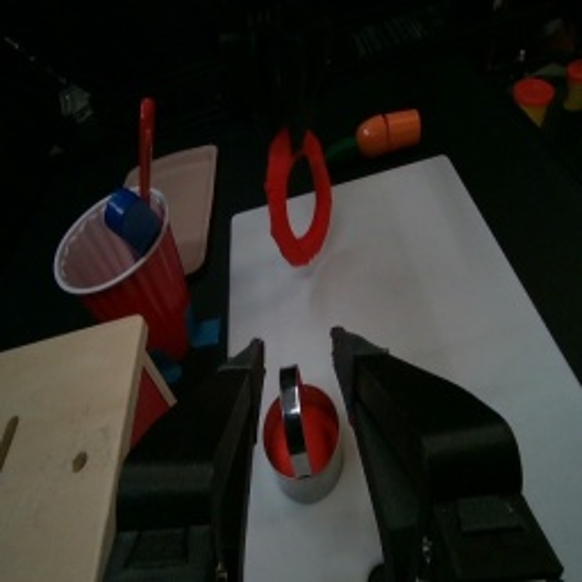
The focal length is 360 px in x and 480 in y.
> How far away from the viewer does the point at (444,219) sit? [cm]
38.7 cm.
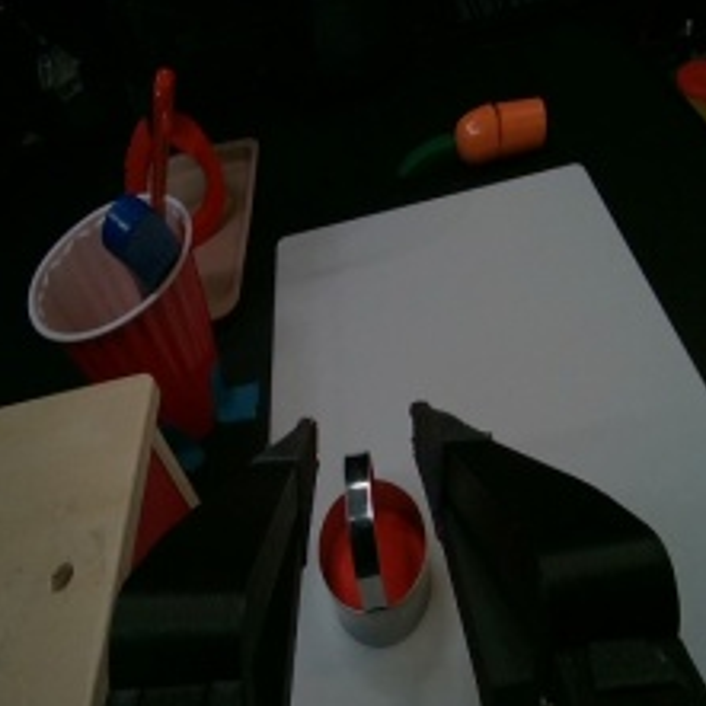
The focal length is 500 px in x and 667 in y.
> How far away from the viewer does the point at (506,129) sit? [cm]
43.6 cm.
